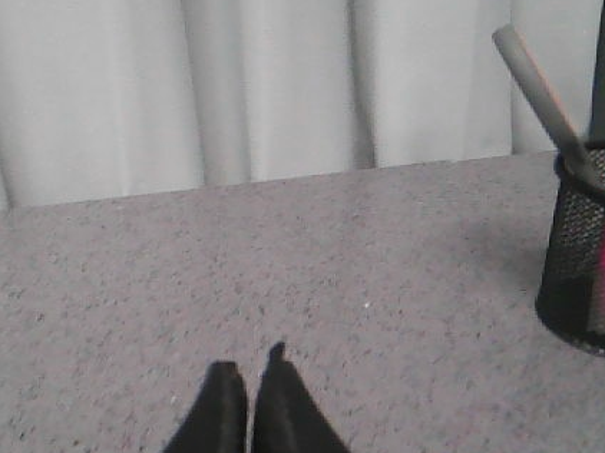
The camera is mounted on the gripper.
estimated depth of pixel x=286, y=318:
42.3 centimeters
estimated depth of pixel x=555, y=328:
41.3 centimeters
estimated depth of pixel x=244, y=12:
54.4 centimeters
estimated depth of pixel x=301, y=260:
48.3 centimeters
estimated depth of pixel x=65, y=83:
53.9 centimeters
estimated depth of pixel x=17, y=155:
55.7 centimeters
